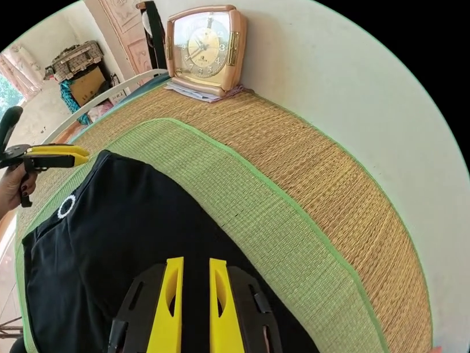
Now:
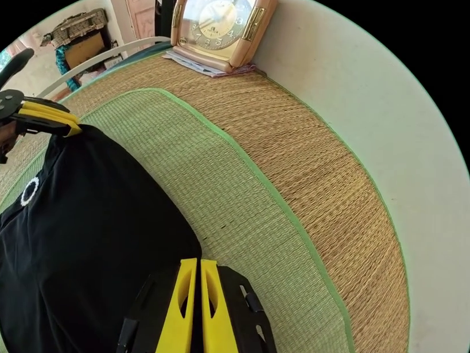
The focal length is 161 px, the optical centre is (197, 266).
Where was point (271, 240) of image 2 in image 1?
[276, 220]
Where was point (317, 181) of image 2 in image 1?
[307, 171]
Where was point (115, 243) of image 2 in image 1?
[152, 235]
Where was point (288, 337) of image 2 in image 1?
[306, 300]
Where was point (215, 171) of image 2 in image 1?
[224, 176]
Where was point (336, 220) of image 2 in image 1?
[329, 199]
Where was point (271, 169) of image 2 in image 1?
[268, 169]
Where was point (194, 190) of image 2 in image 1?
[211, 191]
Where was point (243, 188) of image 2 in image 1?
[247, 186]
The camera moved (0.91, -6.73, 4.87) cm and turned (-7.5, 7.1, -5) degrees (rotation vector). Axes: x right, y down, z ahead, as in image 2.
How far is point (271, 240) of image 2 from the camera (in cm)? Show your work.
Match in image 1: (276, 220)
Lens distortion: too large to triangulate
Depth ~ 21.6 cm
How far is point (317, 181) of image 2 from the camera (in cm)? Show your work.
Match in image 1: (307, 171)
Lens distortion: too large to triangulate
Depth ~ 21.8 cm
